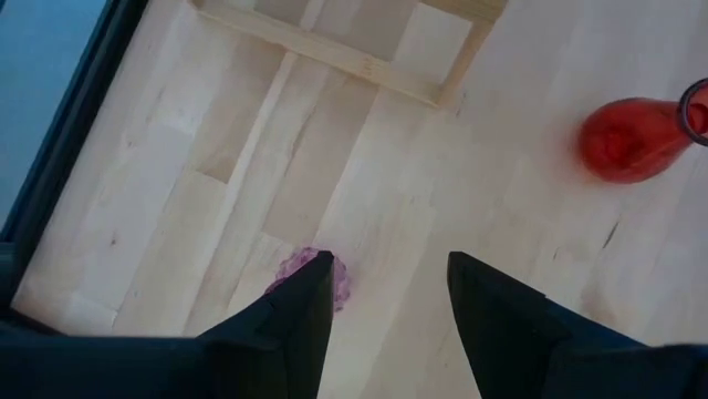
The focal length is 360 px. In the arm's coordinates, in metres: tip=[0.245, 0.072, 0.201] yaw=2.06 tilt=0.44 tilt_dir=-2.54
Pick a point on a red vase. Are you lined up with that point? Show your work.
Red vase: pixel (639, 131)
Spot straight below the gripper: (382, 245)
Gap right in the picture ≈ 0.193 m
Gap up in the picture ≈ 0.086 m
Picture right, in the arm's axes = (cos(yaw), sin(yaw)) = (cos(2.06), sin(2.06)) = (-0.470, 0.883)
Picture up, in the arm's axes = (-sin(yaw), cos(yaw)) = (-0.883, -0.470)
Move = gap right × picture right + gap up × picture up = 0.193 × (-0.470, 0.883) + 0.086 × (-0.883, -0.470) = (-0.167, 0.130) m
Goal = tip + move = (0.245, 0.072) + (-0.167, 0.130) = (0.078, 0.202) m
Length of the move = √((-0.167)² + 0.130²) = 0.212 m
Lined up (within 0.02 m)? 0.212 ≥ 0.02, so no
